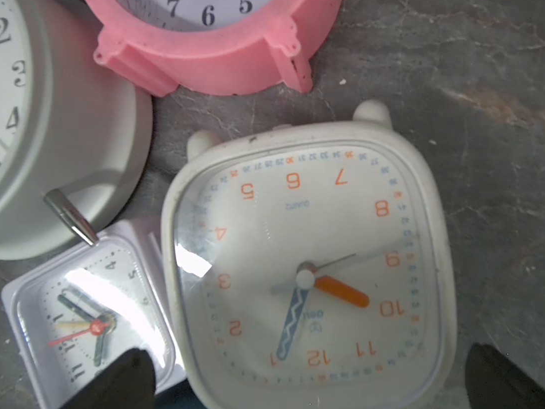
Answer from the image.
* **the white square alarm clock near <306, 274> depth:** 0.113 m.
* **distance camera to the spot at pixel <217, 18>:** 0.130 m.
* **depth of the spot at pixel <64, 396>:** 0.144 m.
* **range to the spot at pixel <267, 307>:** 0.119 m.
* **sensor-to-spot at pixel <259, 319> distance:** 0.120 m.
